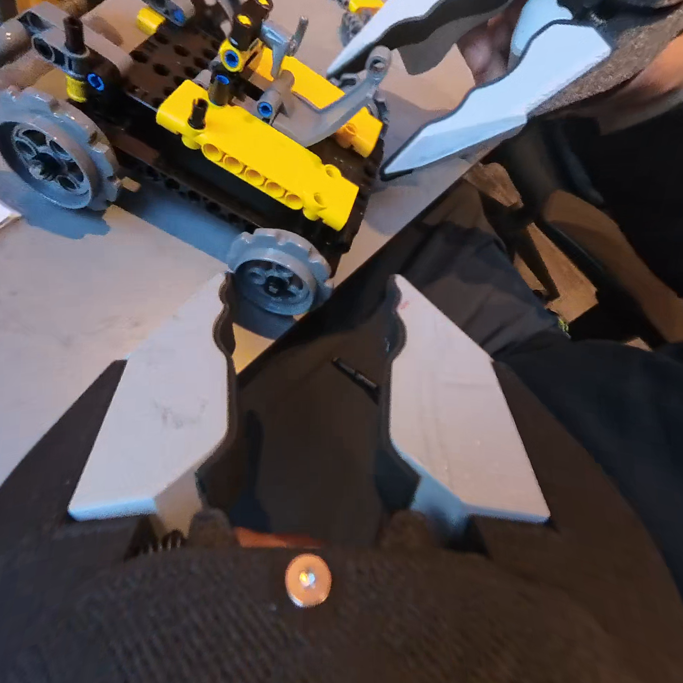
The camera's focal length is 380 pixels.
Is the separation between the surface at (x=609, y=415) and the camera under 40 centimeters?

Yes.

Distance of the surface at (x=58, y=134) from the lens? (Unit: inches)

4.0 inches.

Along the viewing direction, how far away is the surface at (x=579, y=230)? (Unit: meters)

0.402 meters.

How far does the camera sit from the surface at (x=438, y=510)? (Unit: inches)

2.7 inches.

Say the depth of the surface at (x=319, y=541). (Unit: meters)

0.222 meters.

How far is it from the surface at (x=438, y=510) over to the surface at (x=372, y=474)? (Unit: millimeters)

194 millimeters.

